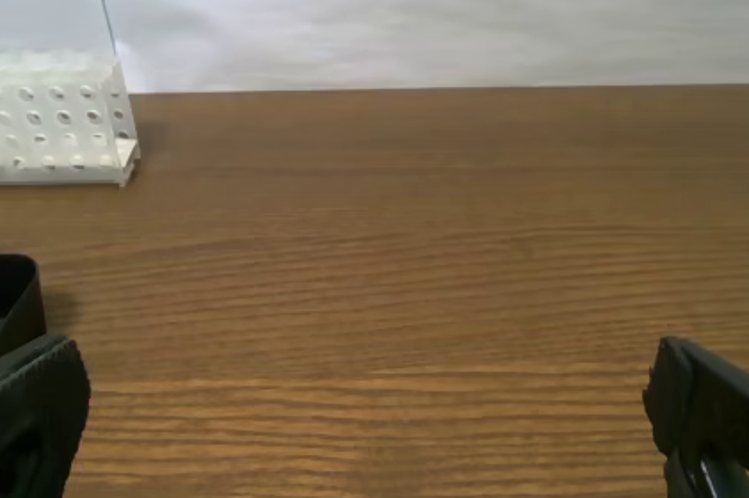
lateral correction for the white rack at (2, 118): Left.
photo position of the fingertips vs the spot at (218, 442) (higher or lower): Higher.
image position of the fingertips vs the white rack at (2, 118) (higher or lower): Lower.
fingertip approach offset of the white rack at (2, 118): 30 cm.
